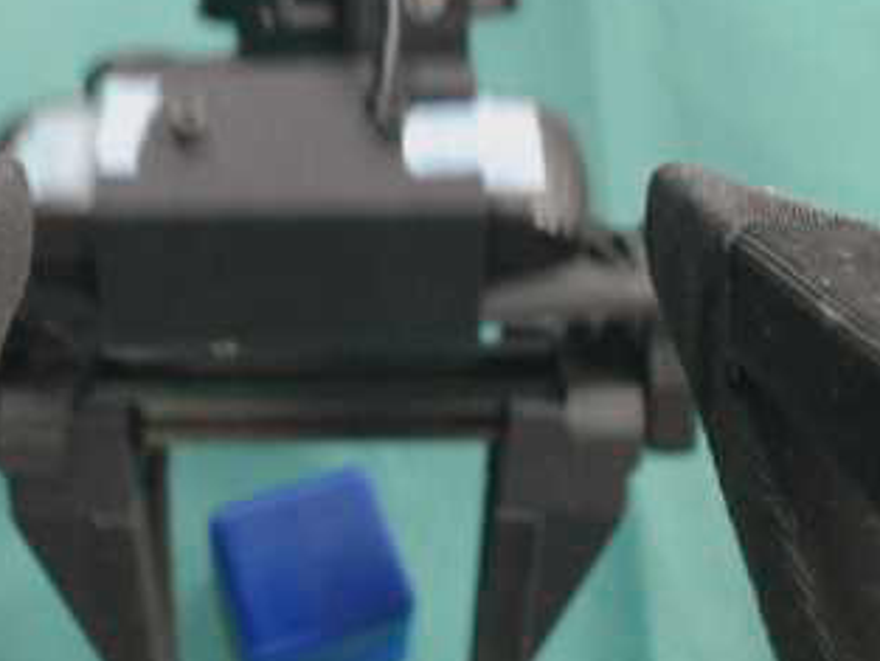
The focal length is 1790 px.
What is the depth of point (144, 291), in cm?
24.8
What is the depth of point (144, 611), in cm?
28.8
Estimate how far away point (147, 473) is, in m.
0.288
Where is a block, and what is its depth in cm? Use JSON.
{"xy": [310, 583], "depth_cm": 39.1}
